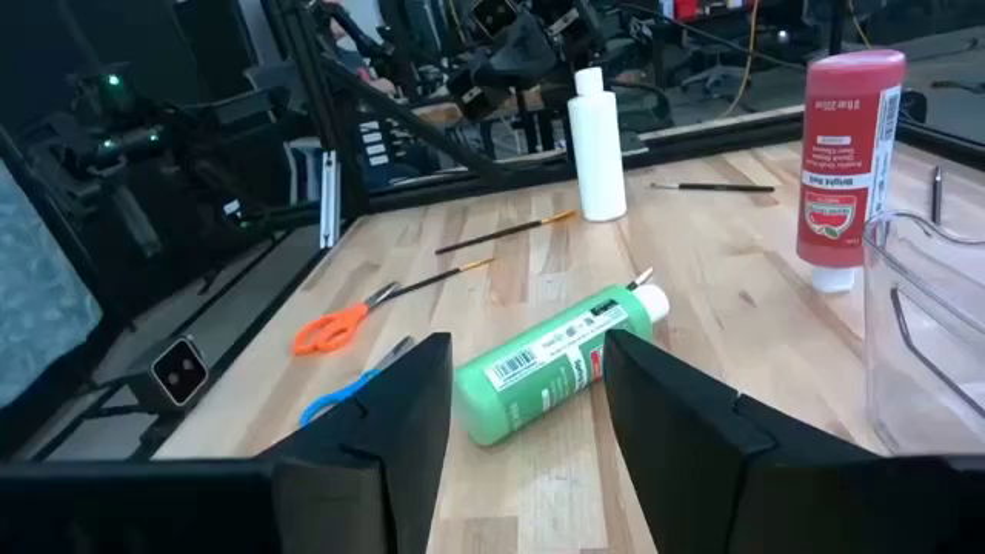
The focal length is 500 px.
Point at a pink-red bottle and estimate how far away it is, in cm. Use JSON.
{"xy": [845, 162], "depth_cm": 31.0}
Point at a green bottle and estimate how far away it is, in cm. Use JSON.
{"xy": [557, 367], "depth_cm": 30.2}
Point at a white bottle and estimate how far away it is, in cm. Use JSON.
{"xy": [594, 137], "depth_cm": 52.8}
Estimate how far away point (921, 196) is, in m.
0.464
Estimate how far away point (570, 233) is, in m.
0.560
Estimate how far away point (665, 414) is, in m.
0.077
